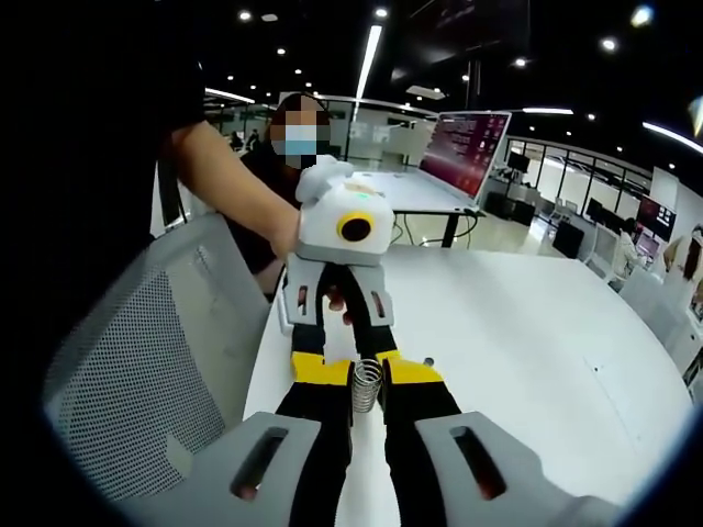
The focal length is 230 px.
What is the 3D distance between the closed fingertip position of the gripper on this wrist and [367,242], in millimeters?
95

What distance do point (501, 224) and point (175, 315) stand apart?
494.7cm

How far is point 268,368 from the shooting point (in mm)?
251

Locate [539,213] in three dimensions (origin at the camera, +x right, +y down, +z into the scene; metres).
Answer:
(4.370, -1.123, 4.425)

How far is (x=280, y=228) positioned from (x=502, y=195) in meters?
5.19

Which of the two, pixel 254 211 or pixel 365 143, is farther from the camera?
pixel 365 143

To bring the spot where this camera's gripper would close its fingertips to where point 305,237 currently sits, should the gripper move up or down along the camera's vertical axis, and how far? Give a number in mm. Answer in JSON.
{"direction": "up", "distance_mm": 78}

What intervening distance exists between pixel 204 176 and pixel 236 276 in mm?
145

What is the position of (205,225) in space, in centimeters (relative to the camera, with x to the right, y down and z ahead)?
(-19.7, -4.3, 24.6)

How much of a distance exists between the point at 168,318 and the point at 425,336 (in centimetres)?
34.0

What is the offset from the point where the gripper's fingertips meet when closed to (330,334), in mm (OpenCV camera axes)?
(-49, 46, 195)

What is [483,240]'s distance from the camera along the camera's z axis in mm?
3124

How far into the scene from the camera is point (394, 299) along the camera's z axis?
411 mm

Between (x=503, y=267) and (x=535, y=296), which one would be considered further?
(x=503, y=267)

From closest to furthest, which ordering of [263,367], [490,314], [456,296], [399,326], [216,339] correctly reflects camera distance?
[216,339], [263,367], [399,326], [490,314], [456,296]

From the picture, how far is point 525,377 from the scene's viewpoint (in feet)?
0.84

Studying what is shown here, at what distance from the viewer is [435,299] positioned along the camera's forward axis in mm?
420

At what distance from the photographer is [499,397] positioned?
0.23m

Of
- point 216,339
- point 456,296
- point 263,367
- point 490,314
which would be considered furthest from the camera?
point 456,296

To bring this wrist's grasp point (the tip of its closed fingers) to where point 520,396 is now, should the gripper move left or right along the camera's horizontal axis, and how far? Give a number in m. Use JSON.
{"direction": "right", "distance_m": 0.217}

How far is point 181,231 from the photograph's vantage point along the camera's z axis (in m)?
0.21

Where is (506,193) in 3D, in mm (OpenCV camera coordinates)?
(3148, -1422, 4218)

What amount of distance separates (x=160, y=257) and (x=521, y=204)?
552.6 cm

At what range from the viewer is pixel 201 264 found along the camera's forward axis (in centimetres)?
23.3

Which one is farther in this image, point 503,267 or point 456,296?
point 503,267

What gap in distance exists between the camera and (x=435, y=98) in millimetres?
4370

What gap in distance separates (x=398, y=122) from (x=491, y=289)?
574.8cm
